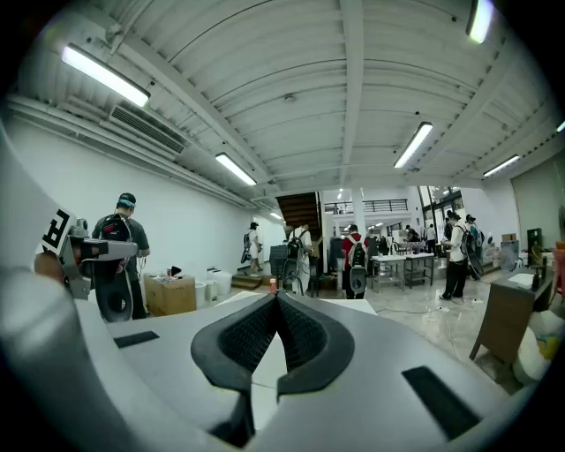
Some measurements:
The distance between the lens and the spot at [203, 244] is 2.95 m.
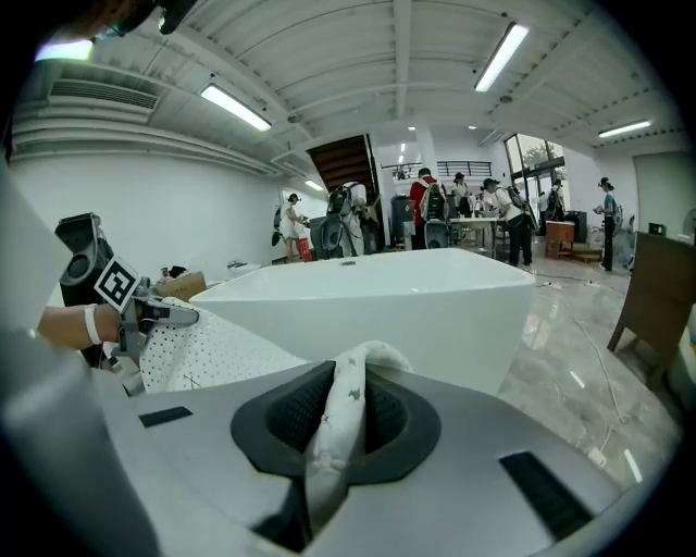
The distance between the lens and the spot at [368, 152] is 2.98 m.
